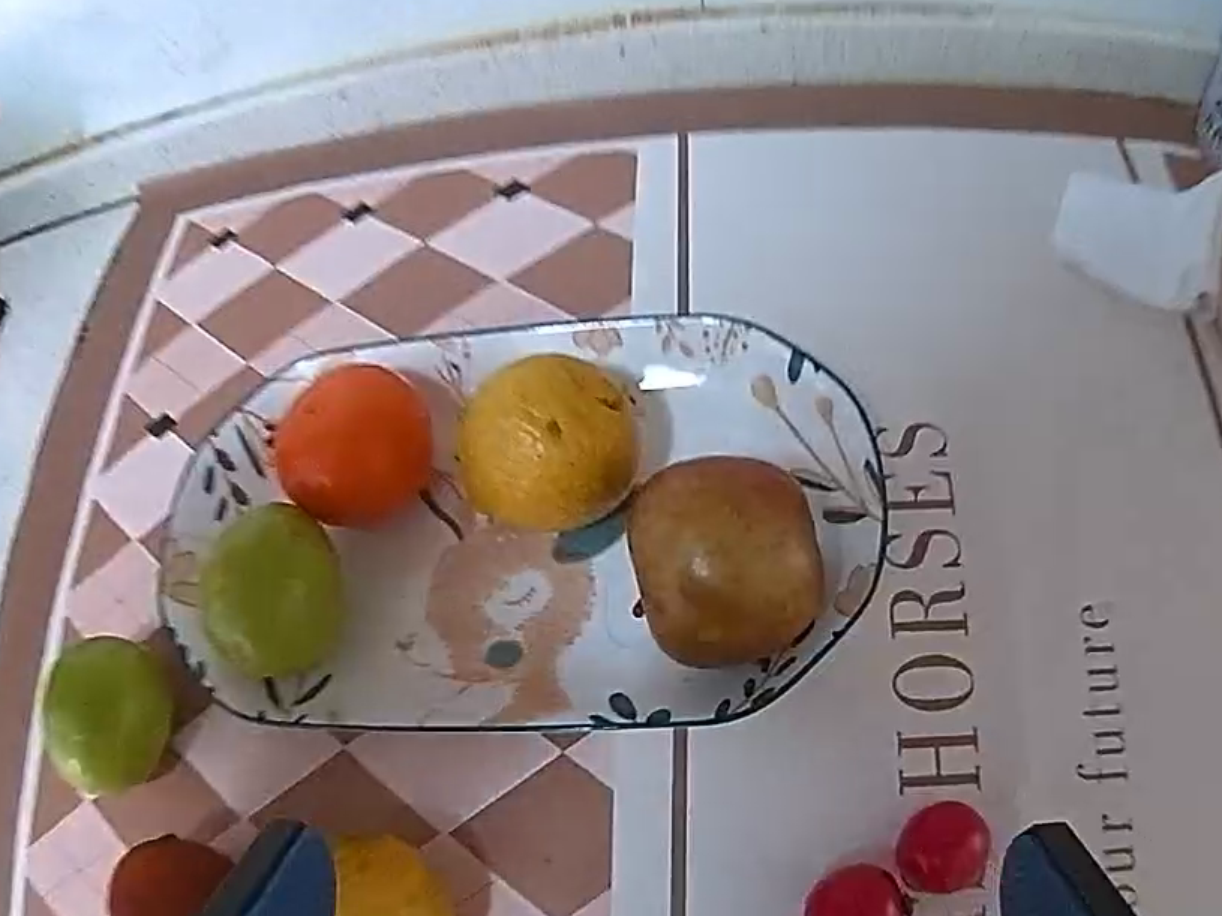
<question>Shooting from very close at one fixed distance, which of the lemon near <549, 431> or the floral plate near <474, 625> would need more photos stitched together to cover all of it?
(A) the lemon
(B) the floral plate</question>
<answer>B</answer>
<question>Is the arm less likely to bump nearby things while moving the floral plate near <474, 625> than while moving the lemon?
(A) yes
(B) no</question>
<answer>B</answer>
